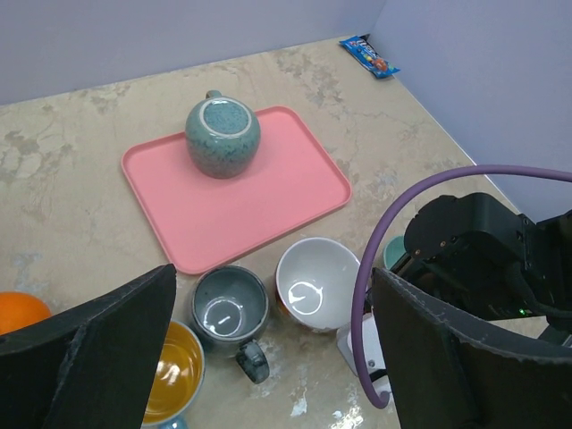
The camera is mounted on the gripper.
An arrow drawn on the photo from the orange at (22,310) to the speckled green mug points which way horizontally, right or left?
Right.
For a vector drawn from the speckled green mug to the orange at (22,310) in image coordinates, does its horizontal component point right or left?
Left.
